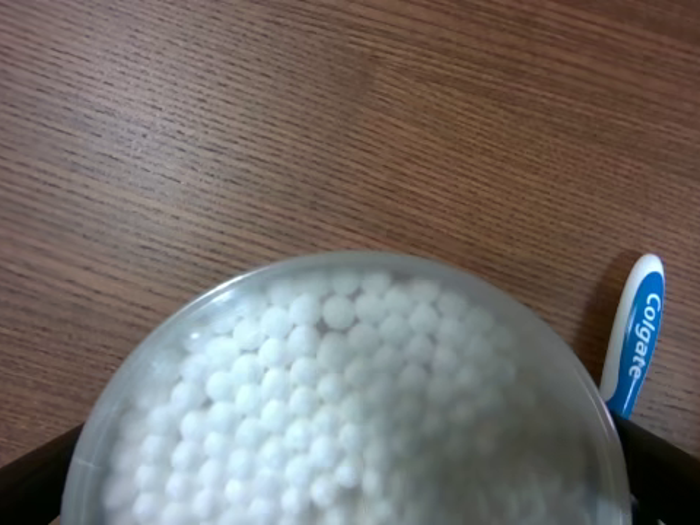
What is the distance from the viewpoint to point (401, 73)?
147 millimetres

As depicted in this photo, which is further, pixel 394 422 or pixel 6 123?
pixel 6 123

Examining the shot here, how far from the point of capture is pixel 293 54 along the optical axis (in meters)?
0.146

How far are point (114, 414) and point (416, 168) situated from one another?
0.353ft

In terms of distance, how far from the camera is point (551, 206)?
5.87 inches

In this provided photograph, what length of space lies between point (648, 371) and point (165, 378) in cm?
14.9

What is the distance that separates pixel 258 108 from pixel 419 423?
110mm

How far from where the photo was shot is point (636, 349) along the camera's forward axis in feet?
0.452

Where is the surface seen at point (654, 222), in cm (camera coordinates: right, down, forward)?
(9.9, -1.3, 15.0)

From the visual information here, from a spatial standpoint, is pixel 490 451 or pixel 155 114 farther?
pixel 155 114

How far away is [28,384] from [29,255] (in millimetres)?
39

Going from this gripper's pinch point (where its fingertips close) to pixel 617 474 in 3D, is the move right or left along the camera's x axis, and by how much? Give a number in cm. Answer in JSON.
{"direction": "right", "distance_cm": 4.2}

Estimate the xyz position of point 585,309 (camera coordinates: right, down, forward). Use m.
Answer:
(0.076, 0.015, 0.150)

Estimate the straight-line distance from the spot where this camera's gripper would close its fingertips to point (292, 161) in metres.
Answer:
0.086

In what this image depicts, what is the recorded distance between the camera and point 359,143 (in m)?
0.147

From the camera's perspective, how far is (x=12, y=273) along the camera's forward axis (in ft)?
0.478

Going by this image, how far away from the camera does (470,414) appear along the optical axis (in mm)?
72

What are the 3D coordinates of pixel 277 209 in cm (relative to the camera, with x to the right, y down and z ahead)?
(-2.2, -1.6, 14.7)

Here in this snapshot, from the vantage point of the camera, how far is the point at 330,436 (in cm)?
7.2

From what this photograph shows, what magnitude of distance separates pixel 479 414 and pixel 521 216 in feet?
0.303

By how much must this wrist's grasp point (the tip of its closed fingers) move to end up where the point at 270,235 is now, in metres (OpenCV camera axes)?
(-0.027, -0.042, 0.052)

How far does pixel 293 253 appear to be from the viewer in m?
0.147

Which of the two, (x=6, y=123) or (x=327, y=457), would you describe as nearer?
(x=327, y=457)

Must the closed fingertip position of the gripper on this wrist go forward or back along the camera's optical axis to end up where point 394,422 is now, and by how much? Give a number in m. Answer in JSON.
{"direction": "back", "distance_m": 0.023}

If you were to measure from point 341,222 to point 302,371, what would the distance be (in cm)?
7.9
